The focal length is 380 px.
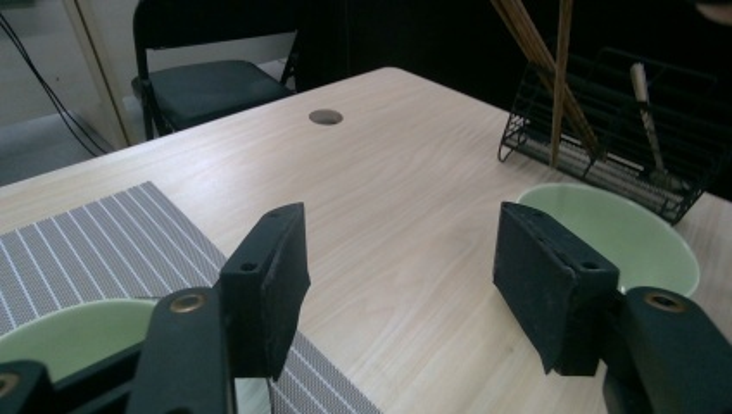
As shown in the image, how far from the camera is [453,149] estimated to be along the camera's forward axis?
507 millimetres

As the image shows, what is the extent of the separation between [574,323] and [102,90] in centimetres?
162.2

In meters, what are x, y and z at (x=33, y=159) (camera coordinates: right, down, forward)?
(-1.231, -0.172, 1.376)

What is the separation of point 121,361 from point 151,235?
1.037 ft

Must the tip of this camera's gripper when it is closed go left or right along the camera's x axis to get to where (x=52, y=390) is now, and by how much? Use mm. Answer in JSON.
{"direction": "left", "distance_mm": 58}

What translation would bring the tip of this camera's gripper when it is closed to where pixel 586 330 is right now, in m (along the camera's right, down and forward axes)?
(0.031, 0.017, -0.043)

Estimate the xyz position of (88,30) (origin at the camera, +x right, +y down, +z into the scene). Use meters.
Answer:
(-0.884, -0.563, 1.185)

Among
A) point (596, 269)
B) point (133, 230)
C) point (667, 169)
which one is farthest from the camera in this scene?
point (667, 169)

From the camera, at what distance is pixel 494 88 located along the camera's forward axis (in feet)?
4.01

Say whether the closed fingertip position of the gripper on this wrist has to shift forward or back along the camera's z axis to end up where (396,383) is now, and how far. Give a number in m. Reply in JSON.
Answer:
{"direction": "forward", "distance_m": 0.143}

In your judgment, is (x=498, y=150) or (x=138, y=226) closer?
(x=138, y=226)

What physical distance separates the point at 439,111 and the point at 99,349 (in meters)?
0.52

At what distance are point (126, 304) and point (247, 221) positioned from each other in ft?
0.55

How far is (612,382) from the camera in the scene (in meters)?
0.07

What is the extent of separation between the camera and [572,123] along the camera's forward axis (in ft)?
1.44

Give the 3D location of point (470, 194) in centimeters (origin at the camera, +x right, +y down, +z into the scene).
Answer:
(12.1, -1.4, 43.0)

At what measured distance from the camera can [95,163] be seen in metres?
0.41

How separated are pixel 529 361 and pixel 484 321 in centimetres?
4.2

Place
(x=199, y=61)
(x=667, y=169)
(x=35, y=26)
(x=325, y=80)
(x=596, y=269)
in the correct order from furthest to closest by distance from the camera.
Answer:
(x=325, y=80) > (x=199, y=61) > (x=35, y=26) > (x=667, y=169) > (x=596, y=269)

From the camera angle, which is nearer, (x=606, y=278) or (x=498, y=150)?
(x=606, y=278)

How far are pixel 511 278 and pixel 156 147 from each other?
1.521 ft

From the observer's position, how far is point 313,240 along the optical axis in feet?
1.15

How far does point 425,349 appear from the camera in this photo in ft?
0.91

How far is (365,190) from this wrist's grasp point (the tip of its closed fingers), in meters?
0.31

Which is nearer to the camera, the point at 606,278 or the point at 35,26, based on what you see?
the point at 606,278

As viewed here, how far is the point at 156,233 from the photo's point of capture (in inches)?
13.37

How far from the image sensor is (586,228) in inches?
12.49
